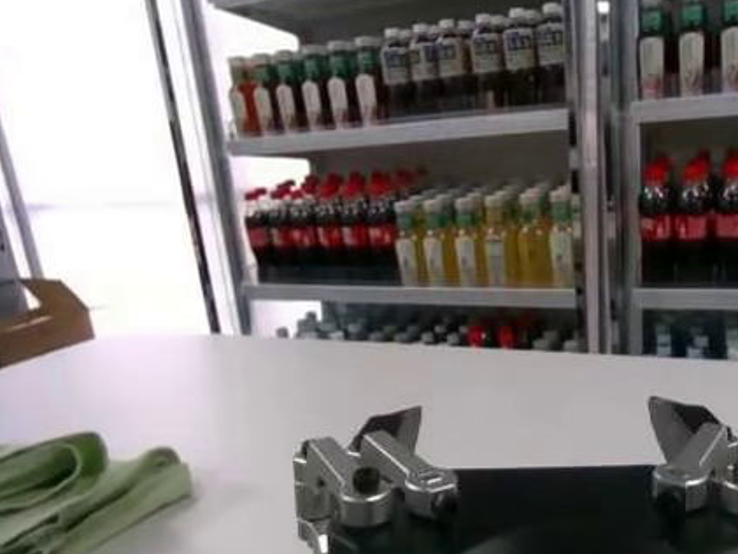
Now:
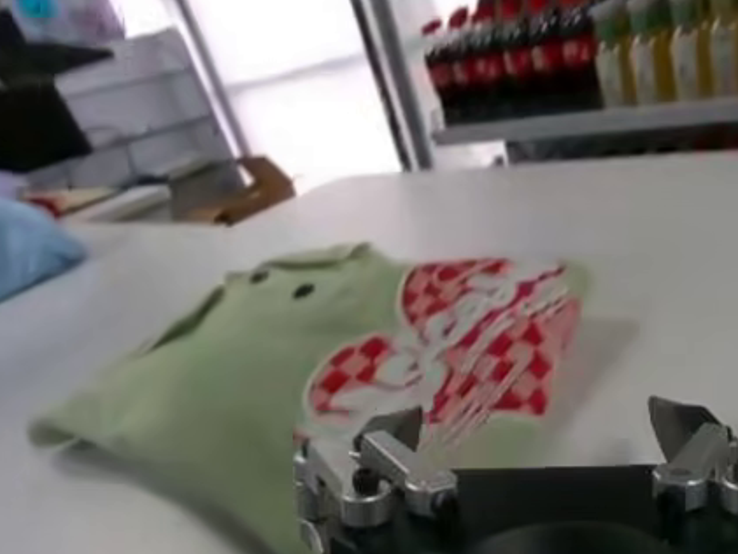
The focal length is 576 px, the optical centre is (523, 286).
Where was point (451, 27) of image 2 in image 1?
[274, 196]
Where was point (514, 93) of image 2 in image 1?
[324, 262]
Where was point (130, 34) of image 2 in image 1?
out of view
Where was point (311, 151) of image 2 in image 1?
[117, 281]
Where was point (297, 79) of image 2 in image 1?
[115, 210]
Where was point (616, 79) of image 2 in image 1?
[412, 262]
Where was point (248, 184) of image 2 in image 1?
[31, 308]
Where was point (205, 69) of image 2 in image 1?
[5, 184]
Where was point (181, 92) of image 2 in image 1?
out of view
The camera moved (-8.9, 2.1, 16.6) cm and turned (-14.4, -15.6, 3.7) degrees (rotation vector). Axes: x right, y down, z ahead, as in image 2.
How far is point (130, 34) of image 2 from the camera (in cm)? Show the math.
In image 1: out of view, so can't triangulate
Depth: about 277.3 cm
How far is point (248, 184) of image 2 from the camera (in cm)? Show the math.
In image 1: (31, 308)
Lens distortion: small
Without the rotation = (31, 308) rotated by (14.4, 15.6, -3.7) degrees = (249, 192)
Shift in y = 192 - 184 = 8 px, too small to triangulate
Depth: about 290.0 cm
